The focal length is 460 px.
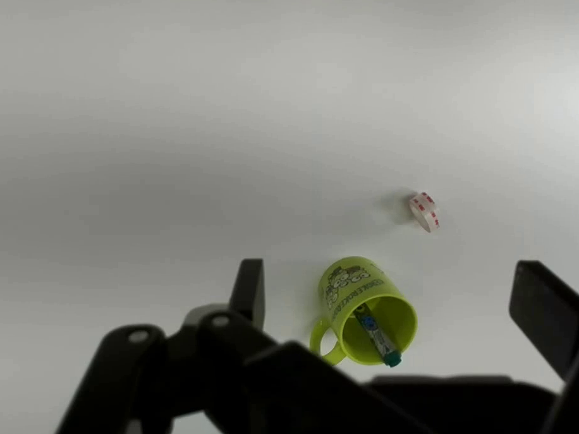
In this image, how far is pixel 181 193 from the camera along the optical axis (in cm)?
48.4

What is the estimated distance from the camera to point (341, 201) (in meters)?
0.520

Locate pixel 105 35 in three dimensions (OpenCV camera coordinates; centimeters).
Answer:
(-16.5, -16.3, 42.4)

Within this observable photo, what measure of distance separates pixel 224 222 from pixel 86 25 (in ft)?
0.734

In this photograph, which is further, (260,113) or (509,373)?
(509,373)

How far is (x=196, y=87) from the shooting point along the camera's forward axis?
452 mm

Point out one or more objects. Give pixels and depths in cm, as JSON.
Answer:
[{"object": "marker", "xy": [375, 333], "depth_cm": 49.5}]

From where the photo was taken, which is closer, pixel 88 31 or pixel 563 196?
pixel 88 31

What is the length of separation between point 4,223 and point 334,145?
1.112 ft

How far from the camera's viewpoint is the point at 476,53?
1.605 ft

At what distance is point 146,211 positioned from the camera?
48.4cm

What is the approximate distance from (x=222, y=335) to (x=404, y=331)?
1.411 feet

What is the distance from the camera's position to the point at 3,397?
1.723ft

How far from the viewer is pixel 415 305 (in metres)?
0.588

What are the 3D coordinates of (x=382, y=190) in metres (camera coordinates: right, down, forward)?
(0.105, -0.030, 0.525)

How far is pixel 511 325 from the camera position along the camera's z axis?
0.627 m

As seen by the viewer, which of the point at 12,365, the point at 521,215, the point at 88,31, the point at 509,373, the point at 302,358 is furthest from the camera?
the point at 509,373

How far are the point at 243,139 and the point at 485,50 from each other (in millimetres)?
274
